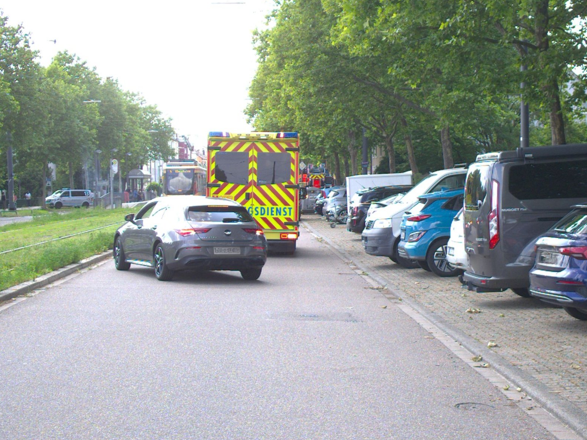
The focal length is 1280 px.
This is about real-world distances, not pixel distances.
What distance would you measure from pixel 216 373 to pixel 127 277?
11696 millimetres

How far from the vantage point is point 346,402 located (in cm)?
943

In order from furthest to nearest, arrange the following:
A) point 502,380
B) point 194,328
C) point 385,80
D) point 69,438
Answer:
point 385,80, point 194,328, point 502,380, point 69,438

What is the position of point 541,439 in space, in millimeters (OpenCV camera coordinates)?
(1590, 1400, 8185)

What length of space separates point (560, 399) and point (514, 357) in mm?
2389

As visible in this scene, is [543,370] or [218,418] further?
[543,370]

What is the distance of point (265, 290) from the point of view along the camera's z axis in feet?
66.1

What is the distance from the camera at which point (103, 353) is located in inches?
471

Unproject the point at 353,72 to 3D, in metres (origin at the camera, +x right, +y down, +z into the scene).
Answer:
(2.70, -6.62, 57.67)

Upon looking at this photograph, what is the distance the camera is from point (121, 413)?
8.83 m

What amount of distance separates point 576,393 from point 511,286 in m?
6.56

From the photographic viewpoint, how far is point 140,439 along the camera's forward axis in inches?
317

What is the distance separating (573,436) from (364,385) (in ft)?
7.70

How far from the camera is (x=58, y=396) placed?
9634 mm

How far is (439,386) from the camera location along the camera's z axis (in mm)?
10237

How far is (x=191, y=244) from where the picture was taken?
21159 millimetres

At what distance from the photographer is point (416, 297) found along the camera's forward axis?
18.9m

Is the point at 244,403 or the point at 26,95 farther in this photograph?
the point at 26,95

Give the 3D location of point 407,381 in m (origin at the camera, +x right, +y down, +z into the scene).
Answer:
(0.94, 1.33, 10.53)

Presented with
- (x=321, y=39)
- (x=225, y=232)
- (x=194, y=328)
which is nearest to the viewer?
(x=194, y=328)

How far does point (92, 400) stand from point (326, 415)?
181 cm

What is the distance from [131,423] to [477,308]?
9045 millimetres

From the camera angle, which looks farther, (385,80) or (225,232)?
(385,80)
